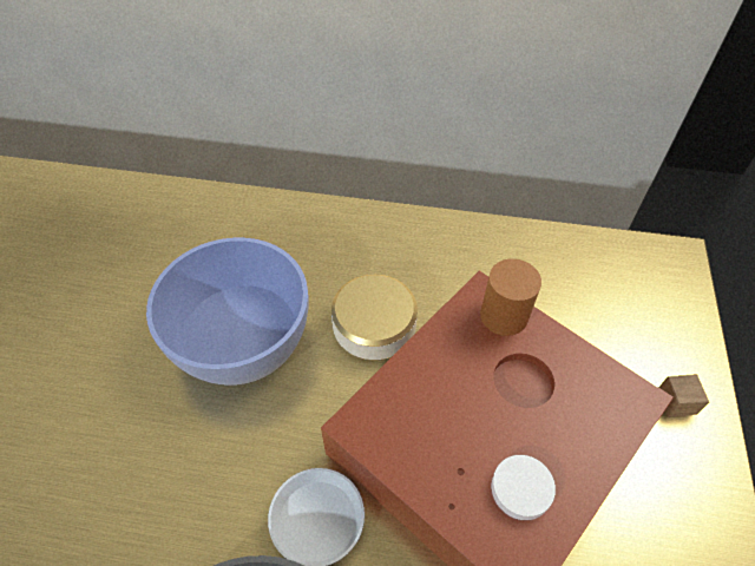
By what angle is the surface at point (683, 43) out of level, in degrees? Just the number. 90
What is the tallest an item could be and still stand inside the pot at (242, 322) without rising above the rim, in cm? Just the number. 5.7
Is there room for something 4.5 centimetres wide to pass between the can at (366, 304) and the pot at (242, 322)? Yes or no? No
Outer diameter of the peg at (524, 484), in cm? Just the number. 4.6
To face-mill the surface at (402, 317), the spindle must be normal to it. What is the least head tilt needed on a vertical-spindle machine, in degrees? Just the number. 1
